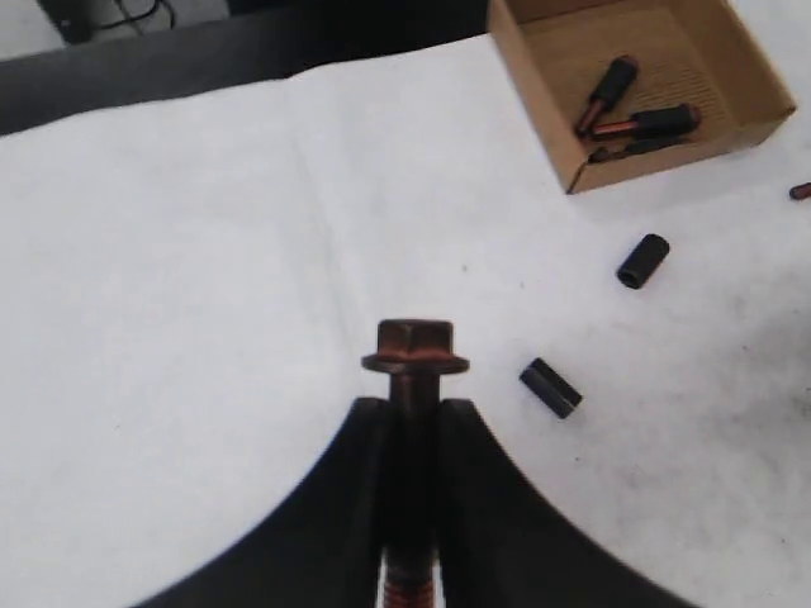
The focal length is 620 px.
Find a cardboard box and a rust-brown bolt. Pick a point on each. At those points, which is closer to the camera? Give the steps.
Cardboard box: pixel (634, 38), depth ~ 47.2 cm
Rust-brown bolt: pixel (415, 356), depth ~ 11.7 cm
Compare the depths: 11.7 < 47.2
Closer to the camera: rust-brown bolt
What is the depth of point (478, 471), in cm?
8.8
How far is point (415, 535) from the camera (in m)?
0.11
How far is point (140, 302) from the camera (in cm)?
38.1
